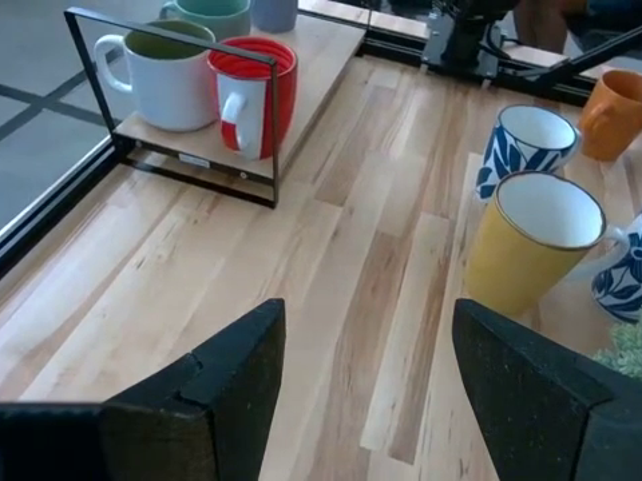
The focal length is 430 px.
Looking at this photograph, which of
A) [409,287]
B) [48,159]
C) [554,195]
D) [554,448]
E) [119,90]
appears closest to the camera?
[554,448]

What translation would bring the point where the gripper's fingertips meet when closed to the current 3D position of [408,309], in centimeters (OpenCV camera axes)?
(7.3, 4.8, 31.6)

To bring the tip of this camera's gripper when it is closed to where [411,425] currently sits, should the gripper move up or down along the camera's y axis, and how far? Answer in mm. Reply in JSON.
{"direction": "down", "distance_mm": 133}

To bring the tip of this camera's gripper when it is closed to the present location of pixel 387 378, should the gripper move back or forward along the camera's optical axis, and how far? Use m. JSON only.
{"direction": "forward", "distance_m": 0.268}

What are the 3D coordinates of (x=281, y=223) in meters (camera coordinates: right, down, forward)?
(-0.044, -0.019, 0.486)

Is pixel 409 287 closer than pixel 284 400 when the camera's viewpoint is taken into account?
No

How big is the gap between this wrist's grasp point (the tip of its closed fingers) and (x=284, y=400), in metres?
0.278

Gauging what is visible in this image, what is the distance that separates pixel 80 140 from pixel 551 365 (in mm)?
2111

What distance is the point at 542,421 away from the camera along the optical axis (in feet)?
0.227

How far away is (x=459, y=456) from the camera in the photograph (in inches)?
13.32

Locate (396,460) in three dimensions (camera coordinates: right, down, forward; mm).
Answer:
(59, 172, 334)

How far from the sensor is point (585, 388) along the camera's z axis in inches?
2.47

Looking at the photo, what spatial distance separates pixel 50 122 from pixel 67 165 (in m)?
0.328

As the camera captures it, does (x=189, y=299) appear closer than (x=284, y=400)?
No

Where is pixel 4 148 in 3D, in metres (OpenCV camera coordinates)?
(-1.280, -0.371, 1.785)

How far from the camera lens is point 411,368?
0.384 m

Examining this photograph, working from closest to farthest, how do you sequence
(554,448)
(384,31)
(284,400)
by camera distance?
(554,448), (284,400), (384,31)

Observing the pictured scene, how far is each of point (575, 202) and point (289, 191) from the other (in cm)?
30.3

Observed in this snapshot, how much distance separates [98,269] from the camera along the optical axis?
430 mm

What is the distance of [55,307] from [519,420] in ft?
1.401

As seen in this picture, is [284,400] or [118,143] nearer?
[284,400]

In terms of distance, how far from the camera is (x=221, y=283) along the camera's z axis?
430 mm

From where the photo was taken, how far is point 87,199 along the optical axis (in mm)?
489

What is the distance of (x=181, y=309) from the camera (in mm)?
408

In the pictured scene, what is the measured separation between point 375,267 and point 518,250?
0.148 meters

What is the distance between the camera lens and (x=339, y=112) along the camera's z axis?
63.7 cm

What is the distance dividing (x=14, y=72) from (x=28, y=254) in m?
2.250
